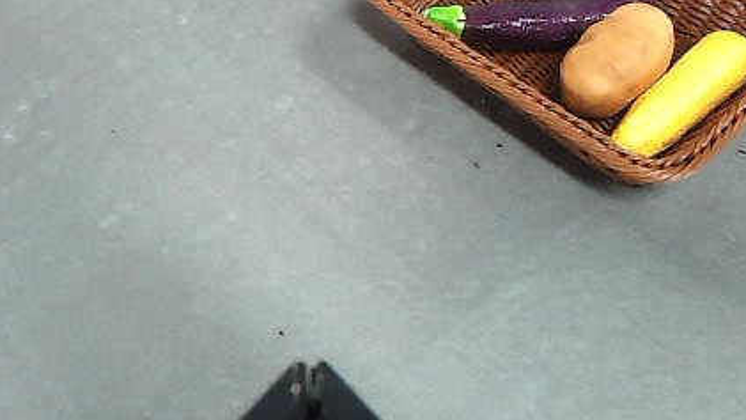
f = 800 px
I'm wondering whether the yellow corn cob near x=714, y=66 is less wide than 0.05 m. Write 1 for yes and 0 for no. 1
